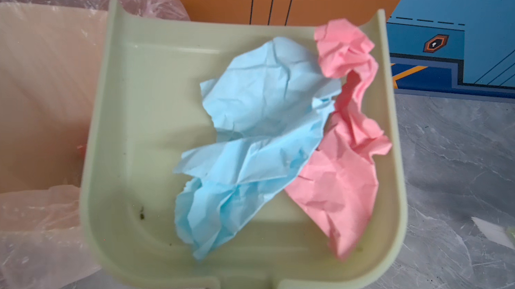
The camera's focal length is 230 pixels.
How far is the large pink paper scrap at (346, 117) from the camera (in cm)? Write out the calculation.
True span ≈ 9.0 cm
Endpoints: (325, 234), (363, 32)
Span in the image = √((363 − 325)² + (234 − 32)²) = 206 px
Depth = focal length × true span / span in the image = 230 × 9.0 / 206 = 10.0 cm
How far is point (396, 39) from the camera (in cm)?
50.2
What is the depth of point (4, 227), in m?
0.139
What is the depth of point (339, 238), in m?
0.096
